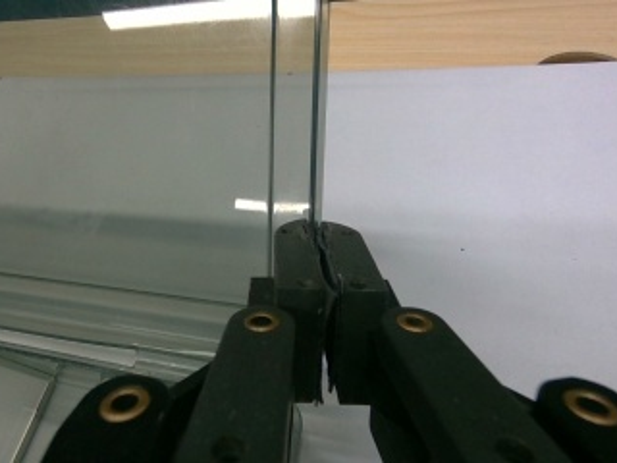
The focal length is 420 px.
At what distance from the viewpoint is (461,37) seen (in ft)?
0.824

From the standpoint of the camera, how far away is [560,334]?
14.0 centimetres

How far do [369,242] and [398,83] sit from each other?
8.9 cm

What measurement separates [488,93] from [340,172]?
78 millimetres

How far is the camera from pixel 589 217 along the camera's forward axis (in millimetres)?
160

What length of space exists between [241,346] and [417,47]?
23.9 centimetres

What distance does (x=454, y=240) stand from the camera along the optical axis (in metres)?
0.161

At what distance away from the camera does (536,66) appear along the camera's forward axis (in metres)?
0.200

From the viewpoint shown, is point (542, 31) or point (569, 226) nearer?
point (569, 226)

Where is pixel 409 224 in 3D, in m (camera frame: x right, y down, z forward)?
(0.039, -0.003, 0.167)

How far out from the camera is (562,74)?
0.642 ft

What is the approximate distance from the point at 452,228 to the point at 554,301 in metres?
0.041

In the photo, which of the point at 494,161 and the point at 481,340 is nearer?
the point at 481,340

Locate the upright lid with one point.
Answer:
[112, 184]

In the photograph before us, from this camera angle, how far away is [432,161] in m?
0.181

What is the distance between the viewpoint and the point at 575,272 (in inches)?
5.88

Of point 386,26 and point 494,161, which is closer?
point 494,161

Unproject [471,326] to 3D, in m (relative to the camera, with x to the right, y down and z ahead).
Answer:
(0.054, 0.032, 0.144)
